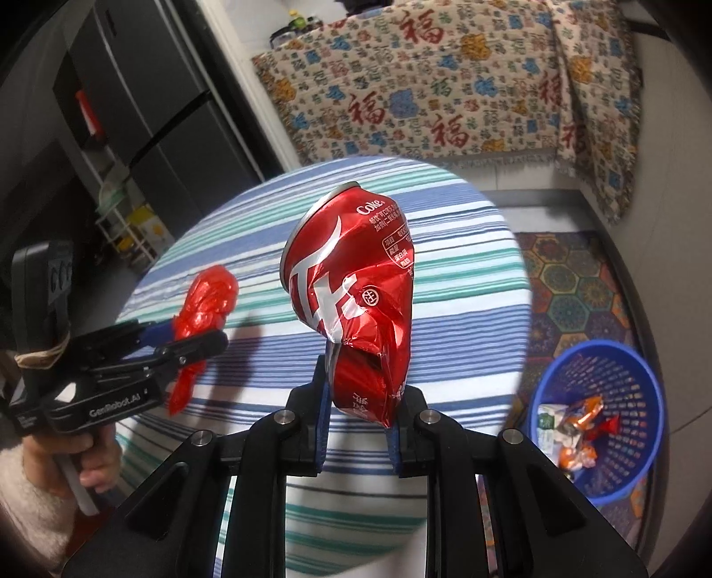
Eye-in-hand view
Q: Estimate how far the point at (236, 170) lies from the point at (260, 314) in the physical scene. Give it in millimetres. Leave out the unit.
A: 960
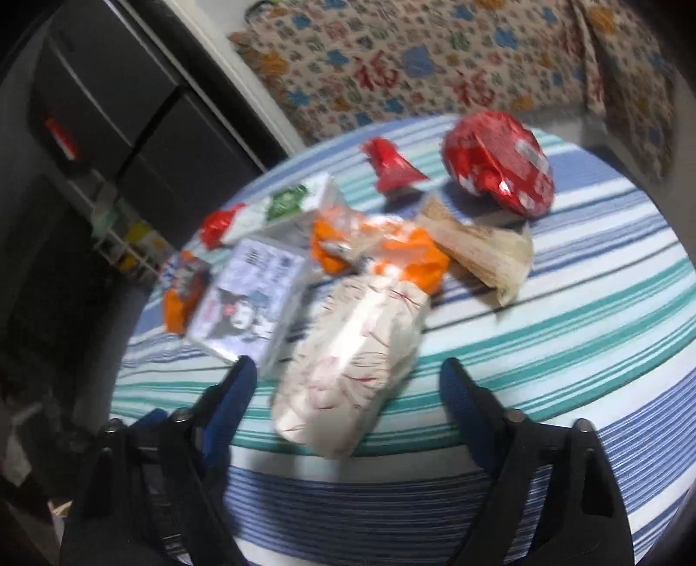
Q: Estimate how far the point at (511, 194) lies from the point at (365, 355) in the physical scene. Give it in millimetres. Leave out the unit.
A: 123
